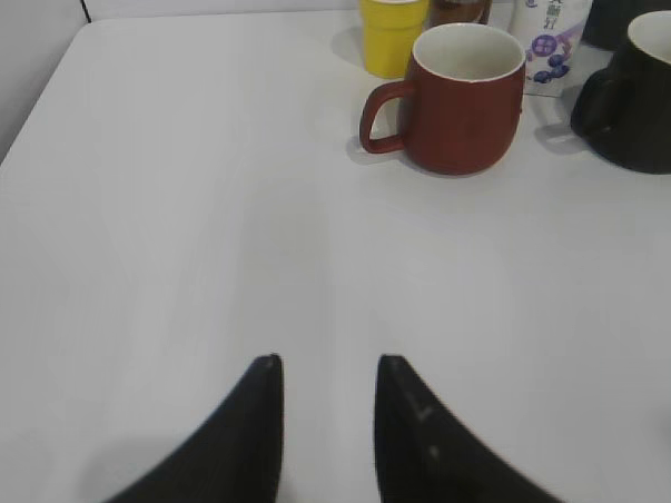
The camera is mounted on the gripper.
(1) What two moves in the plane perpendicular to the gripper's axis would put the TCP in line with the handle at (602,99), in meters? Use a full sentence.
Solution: In the gripper's own frame, pointing the fingers straight at the handle at (602,99) calls for a shift of 0.196 m to the right and 0.035 m up.
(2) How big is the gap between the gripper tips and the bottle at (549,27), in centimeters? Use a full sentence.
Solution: The bottle at (549,27) sits 42.4 cm from the gripper's fingertips.
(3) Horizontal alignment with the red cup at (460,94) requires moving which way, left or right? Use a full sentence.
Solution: The lateral correction needed for the red cup at (460,94) is to the right.
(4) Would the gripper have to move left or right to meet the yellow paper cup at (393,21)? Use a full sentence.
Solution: From the hand's current position, the yellow paper cup at (393,21) is to the right.
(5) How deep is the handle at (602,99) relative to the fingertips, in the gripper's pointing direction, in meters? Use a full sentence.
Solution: In the gripper's forward direction, the gap from the tips to the handle at (602,99) measures 0.300 m.
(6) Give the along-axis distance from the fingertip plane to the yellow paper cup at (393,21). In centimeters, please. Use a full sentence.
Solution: Measured along the approach axis, the fingertips are short of the yellow paper cup at (393,21) by 40.3 cm.
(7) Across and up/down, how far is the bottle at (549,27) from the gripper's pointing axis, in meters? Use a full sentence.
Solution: To center the bottle at (549,27) on the tool axis, the gripper moves 0.181 m to the right and 0.083 m up.
